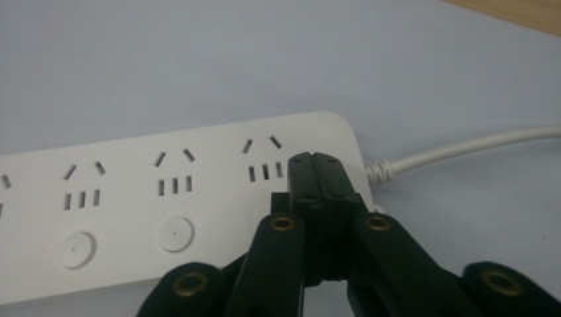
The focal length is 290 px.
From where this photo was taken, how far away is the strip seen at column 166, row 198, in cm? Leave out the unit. 13.0
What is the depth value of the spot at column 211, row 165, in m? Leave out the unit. 0.136
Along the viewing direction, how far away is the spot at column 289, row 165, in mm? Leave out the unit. 97
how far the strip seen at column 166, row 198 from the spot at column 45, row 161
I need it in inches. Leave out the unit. 2.5
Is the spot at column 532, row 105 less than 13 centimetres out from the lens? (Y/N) N
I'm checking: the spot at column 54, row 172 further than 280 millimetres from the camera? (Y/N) N
